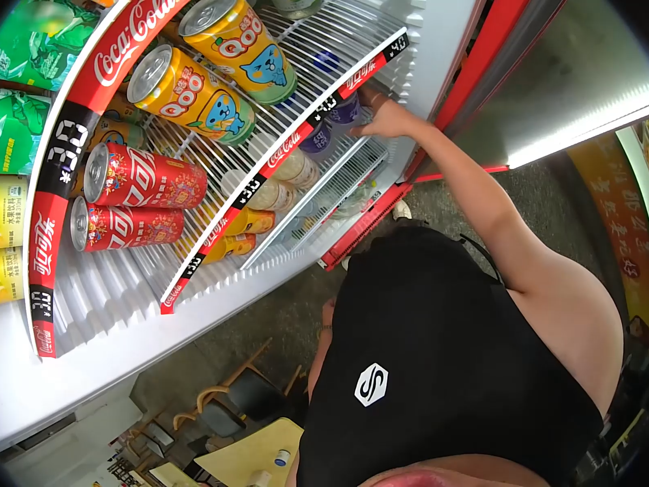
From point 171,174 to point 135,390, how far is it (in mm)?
3580

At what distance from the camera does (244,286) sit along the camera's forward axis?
1.768ft

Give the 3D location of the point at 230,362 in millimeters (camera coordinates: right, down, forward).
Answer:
(-765, 976, 1780)

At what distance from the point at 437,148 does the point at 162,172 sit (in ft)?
1.287

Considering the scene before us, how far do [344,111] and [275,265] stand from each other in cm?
50.8

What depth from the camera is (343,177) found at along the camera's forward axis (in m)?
0.903

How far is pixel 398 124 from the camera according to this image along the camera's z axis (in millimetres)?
379

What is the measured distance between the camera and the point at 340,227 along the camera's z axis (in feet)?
3.808

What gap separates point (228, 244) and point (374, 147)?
620mm

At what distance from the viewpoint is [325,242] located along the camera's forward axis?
3.851 feet

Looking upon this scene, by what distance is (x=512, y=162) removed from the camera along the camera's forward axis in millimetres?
932

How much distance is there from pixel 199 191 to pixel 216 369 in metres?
2.087

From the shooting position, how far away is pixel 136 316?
24.9 centimetres

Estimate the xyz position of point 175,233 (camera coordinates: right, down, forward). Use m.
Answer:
(-0.186, -0.013, 0.272)

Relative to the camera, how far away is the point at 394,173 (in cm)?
108.7

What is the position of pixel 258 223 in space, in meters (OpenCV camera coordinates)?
(-0.121, -0.037, 0.447)

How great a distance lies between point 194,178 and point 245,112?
9.2cm

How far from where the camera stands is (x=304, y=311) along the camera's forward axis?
162.2cm
